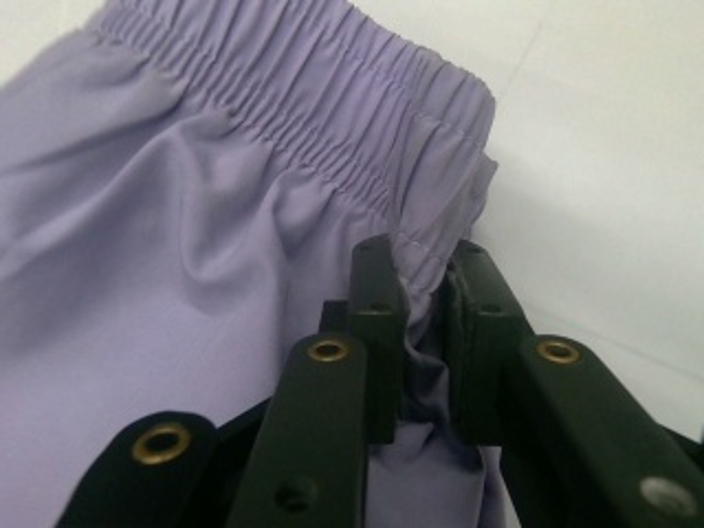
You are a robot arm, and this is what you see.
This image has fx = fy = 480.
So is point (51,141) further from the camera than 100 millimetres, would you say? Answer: yes
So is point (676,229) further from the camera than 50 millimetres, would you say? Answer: yes
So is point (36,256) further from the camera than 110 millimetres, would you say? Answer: yes
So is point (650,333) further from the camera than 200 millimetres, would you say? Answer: no
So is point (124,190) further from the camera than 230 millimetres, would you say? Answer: no
